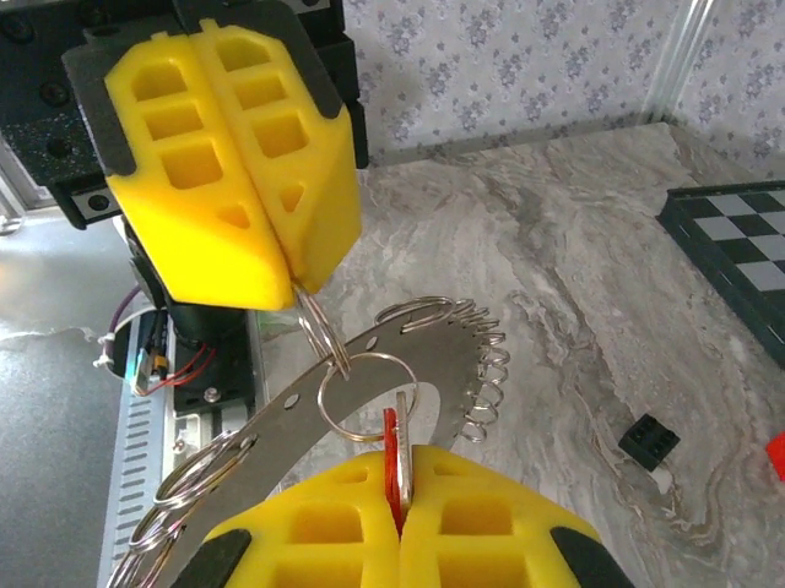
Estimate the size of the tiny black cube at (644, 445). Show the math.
Physical span ≈ 3.6 cm
Opposite edges: (634, 459), (662, 425)
Apparent span = sqrt((662 - 634)^2 + (459 - 425)^2) = 44 px
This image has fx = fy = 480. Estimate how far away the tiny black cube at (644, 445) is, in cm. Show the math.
Distance = focal length * physical span / apparent span = 480 * 3.6 / 44 = 39.3 cm
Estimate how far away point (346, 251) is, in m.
0.113
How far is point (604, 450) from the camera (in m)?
0.394
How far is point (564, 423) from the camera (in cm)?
41.3
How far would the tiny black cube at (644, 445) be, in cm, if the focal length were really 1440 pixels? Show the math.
Distance = focal length * physical span / apparent span = 1440 * 3.6 / 44 = 117.8 cm
